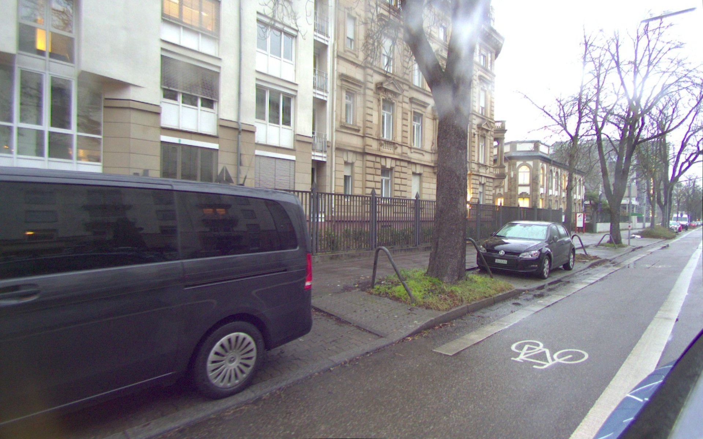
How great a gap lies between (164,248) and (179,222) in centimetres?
23

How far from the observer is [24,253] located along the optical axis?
2148mm

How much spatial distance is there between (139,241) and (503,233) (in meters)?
9.98

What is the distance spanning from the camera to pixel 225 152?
47.9ft

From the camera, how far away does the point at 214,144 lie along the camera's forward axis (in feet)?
46.6

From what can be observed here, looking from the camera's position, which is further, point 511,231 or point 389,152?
point 389,152

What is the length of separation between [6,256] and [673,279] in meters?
12.3

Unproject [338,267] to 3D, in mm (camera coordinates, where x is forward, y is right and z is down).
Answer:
(9224, -217, 1285)

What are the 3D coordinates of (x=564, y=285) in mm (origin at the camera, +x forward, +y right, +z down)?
(8467, 5075, 1572)

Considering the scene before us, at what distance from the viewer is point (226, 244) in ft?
10.4

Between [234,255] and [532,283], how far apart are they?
7671 mm

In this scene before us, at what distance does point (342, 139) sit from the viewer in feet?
63.0

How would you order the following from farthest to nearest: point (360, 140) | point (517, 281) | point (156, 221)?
point (360, 140) → point (517, 281) → point (156, 221)

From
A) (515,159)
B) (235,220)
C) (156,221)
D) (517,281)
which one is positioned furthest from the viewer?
(515,159)

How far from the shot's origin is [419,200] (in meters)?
13.9

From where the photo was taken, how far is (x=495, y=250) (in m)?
9.71

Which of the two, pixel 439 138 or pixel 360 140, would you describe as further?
pixel 360 140

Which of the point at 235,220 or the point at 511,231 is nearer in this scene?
the point at 235,220

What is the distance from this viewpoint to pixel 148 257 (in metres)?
2.70

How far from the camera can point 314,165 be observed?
18.8 m

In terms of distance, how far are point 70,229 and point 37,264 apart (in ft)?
0.90

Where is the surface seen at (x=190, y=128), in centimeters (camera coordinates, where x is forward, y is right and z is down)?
(1378, -591, -318)

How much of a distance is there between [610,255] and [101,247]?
56.7 feet
